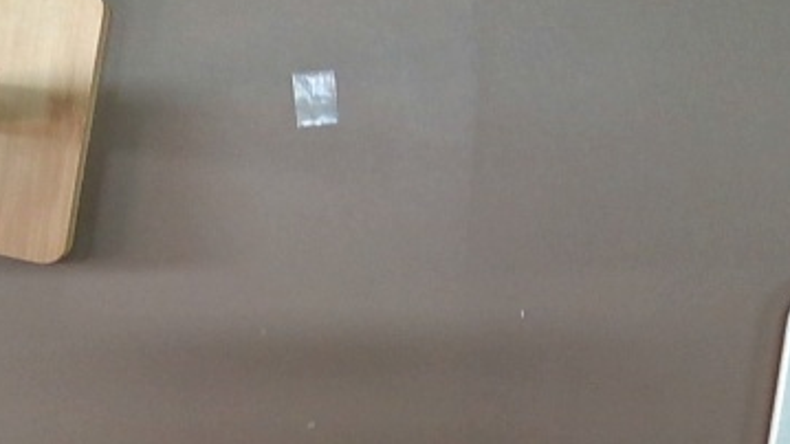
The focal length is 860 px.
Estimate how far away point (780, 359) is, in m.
0.510
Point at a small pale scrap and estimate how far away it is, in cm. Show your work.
Position in the image: (317, 91)
Edge pixels: (313, 73), (317, 126)
Size in pixels = √((317 − 313)² + (126 − 73)²) = 53 px
Physical size ≈ 3.0 cm
Depth = focal length × physical size ÷ size in pixels = 860 × 3.0 ÷ 53 = 48.7 cm
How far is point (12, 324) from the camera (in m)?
0.518
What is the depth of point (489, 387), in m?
0.517
